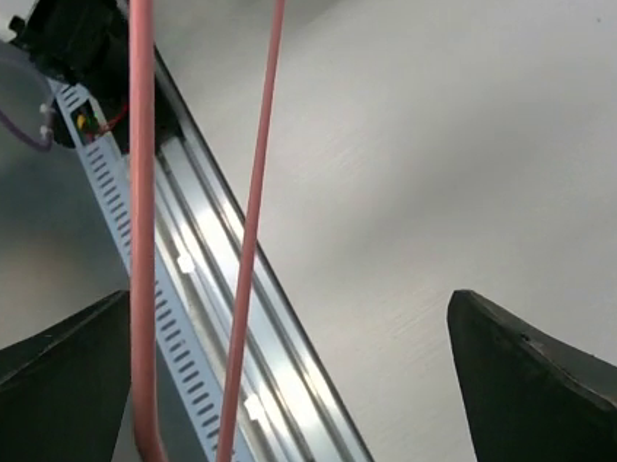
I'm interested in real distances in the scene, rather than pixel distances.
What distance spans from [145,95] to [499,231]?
305 millimetres

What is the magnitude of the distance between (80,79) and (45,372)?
0.519 metres

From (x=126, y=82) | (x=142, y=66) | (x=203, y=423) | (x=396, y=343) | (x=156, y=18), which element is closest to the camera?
(x=142, y=66)

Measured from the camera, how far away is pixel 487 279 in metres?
0.466

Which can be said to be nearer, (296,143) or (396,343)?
(396,343)

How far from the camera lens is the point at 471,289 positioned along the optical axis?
1.536 ft

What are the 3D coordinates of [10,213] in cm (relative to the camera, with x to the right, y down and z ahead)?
(-33.7, -2.0, 64.2)

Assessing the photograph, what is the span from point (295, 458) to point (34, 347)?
42.2cm

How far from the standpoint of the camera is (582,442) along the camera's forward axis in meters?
0.081

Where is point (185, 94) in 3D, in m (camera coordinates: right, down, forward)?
(-0.130, -0.145, 0.604)

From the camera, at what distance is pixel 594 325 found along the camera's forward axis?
433 millimetres

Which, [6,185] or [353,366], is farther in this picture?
[6,185]

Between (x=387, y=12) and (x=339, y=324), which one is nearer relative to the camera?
(x=339, y=324)

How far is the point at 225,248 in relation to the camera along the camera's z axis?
547mm

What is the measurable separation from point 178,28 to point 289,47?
0.140 meters

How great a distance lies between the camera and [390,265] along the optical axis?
1.621 feet

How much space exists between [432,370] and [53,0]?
1.490 feet

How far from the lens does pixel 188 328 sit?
0.539 meters

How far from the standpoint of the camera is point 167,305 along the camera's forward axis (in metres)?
0.552

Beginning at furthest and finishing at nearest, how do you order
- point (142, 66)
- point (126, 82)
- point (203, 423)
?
point (126, 82), point (203, 423), point (142, 66)

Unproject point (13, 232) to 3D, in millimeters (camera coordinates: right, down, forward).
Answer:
(-329, 2, 634)

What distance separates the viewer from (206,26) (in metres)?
0.615

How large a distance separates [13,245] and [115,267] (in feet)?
0.465
